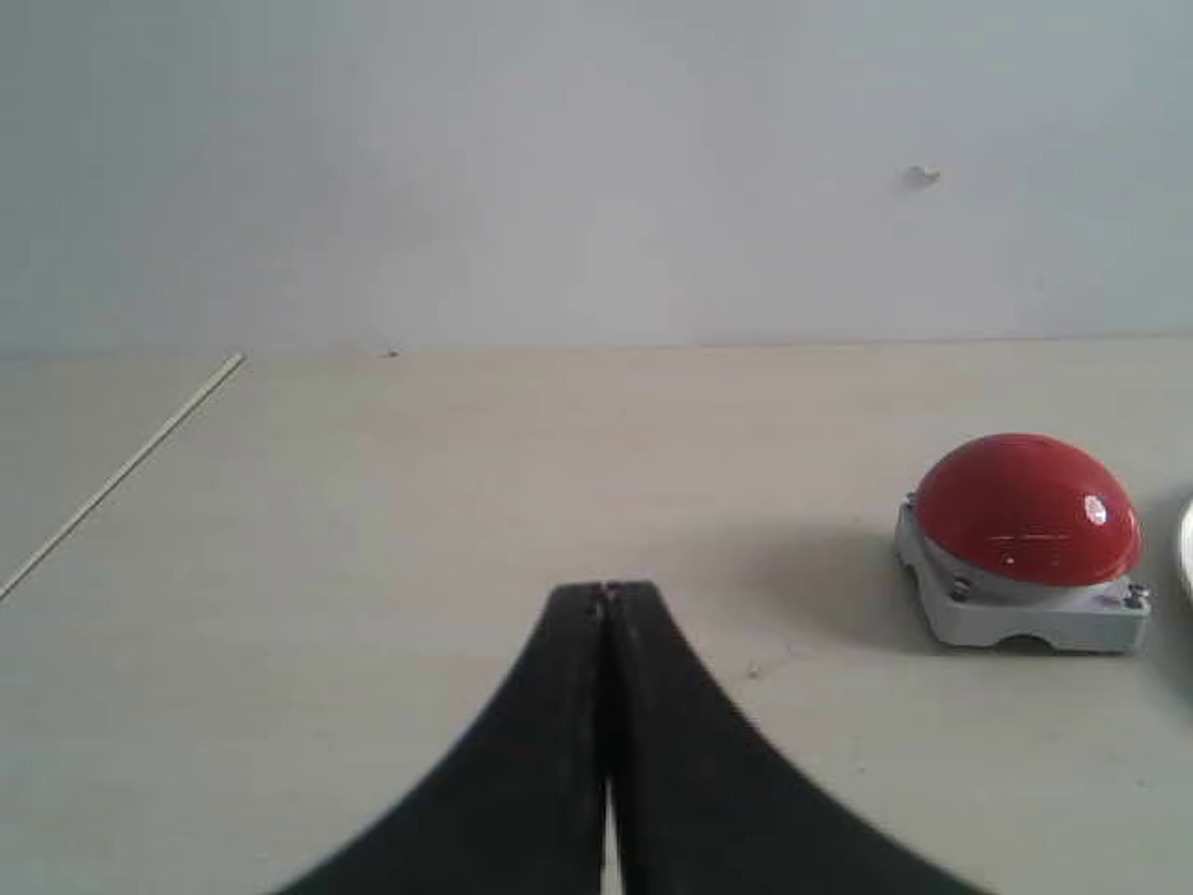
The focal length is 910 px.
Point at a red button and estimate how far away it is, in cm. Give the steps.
Location: (1029, 513)
Endpoints: (1020, 637), (1029, 436)
Span in pixels = √((1029 - 1020)² + (637 - 436)²) = 201 px
Actual span ≈ 8.7 cm
Depth = focal length × actual span / span in pixels = 910 × 8.7 / 201 = 39.4 cm
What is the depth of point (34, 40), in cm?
62.1
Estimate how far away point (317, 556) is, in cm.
49.3
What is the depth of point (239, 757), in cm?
37.5
